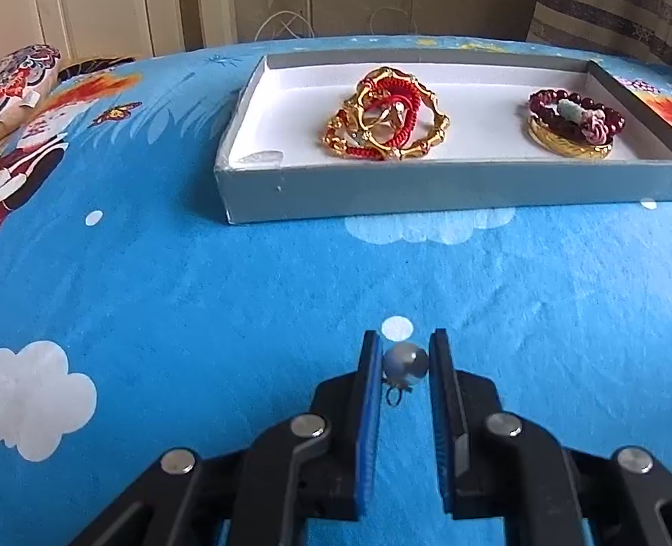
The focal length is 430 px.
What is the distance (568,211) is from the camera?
210mm

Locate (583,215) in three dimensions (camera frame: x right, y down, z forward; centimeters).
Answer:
(13.6, -3.1, 20.6)

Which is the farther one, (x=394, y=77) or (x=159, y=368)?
(x=394, y=77)

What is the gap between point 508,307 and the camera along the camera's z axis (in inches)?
6.76

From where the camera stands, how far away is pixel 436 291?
0.18 meters

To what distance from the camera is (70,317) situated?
0.18 metres

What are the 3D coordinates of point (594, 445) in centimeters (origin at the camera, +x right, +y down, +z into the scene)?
(9.1, 6.6, 12.6)

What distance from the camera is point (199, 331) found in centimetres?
17.5

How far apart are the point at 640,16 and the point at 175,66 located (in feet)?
2.31

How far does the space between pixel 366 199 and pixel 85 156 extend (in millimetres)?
231

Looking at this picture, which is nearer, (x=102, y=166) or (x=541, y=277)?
(x=541, y=277)

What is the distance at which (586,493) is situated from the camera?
61 millimetres

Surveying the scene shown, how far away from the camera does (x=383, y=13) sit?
0.81 metres

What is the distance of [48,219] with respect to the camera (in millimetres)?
236

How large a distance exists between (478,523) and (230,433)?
0.09 metres

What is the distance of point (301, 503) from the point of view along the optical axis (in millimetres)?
66

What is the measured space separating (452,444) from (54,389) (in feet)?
0.57

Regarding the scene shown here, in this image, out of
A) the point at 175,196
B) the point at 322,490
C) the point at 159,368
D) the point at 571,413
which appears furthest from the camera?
the point at 175,196

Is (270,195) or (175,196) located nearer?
(270,195)

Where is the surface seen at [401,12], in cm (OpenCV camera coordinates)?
(12.6, -57.6, 80.9)

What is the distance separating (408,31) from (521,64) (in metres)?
0.65

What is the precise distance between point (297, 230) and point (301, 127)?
0.330 ft

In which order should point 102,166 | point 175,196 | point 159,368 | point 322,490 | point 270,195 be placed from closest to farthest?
point 322,490
point 159,368
point 270,195
point 175,196
point 102,166
